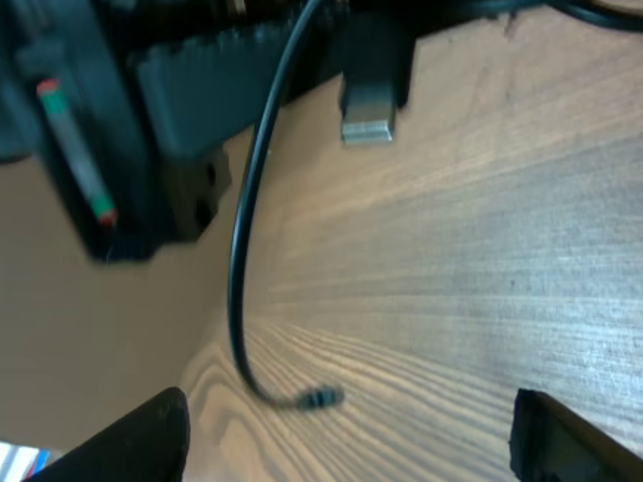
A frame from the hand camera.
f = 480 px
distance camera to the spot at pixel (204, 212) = 11.8 cm.
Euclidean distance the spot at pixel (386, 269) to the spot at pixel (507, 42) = 19.0 cm.
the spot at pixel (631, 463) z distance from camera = 6.2 cm.
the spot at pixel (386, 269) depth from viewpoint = 36.5 cm.
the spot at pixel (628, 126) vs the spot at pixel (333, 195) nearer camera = The spot at pixel (628, 126).
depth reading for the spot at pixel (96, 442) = 7.1 cm.
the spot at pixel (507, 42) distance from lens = 33.7 cm.
